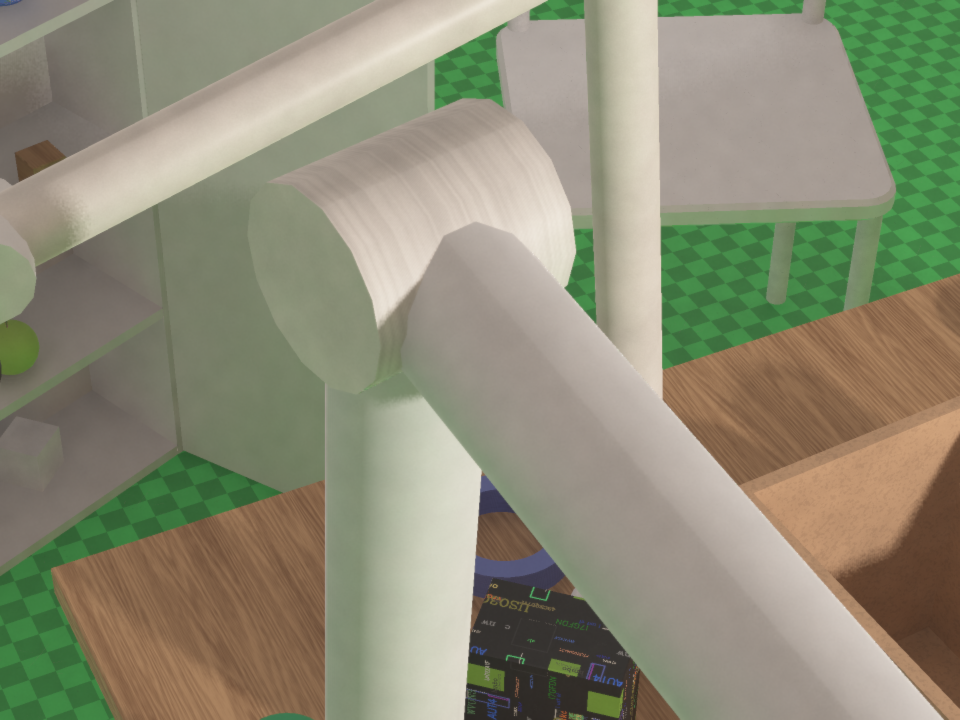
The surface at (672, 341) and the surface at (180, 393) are 0.70 metres apart.
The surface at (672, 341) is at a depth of 2.98 metres.
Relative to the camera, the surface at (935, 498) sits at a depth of 1.45 metres.
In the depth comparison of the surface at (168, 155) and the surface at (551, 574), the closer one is the surface at (168, 155).
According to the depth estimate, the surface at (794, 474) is 1.35 metres from the camera.
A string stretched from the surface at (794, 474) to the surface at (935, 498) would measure 0.15 metres.
